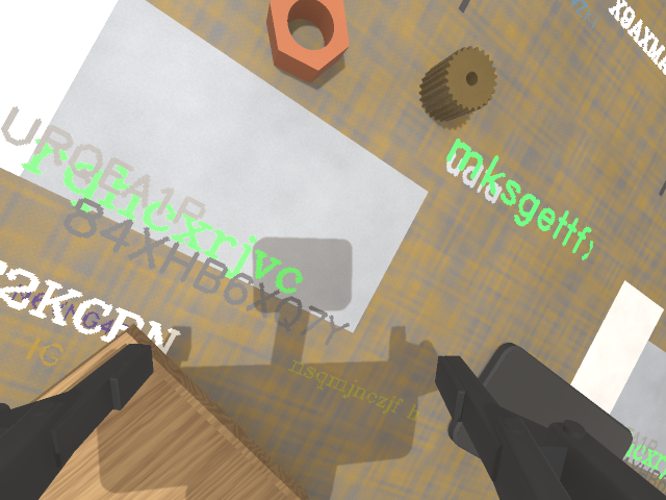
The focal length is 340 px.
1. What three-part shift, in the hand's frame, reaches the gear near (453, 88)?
7.0 cm right / 10.4 cm up / 6.5 cm forward
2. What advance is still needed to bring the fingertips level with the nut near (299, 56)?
5.3 cm
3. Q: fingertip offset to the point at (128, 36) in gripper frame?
7.2 cm left / 12.1 cm up / 5.2 cm forward
